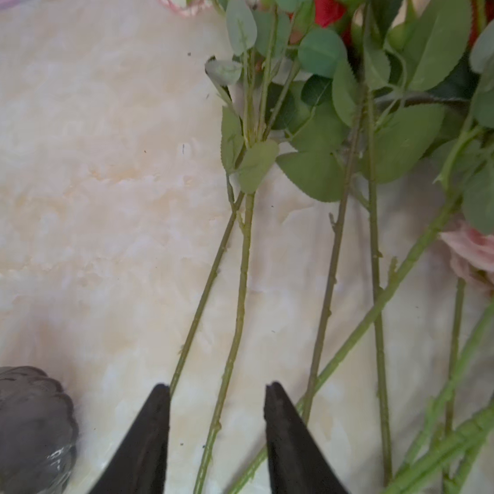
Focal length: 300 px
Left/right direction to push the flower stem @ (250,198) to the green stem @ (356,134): right.
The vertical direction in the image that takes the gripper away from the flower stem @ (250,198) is down.
